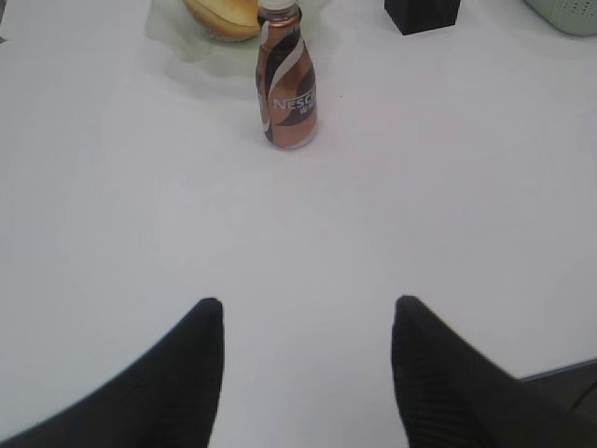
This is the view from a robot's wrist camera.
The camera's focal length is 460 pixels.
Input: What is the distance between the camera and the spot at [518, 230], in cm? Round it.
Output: About 40 cm.
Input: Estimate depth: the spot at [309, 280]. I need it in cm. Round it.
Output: About 38 cm.
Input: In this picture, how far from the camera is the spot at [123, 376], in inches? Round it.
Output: About 3 in.
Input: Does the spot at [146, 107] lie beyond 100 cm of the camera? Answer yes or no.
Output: No.
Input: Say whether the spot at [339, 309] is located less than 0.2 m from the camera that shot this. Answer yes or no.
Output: No.
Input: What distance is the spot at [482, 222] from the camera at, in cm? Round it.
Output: About 41 cm.
